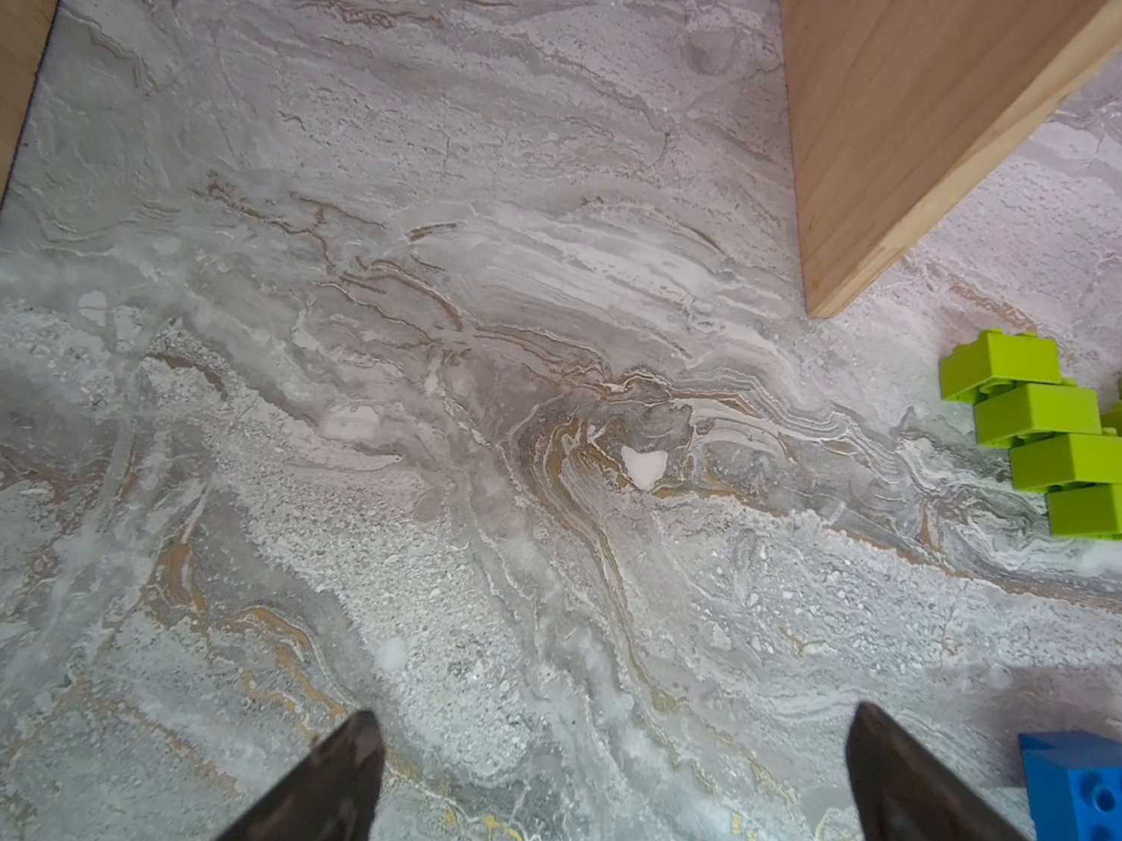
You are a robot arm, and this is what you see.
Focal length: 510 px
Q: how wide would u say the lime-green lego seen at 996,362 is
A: 2.6 centimeters
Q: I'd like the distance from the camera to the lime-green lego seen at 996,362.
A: 21.9 centimeters
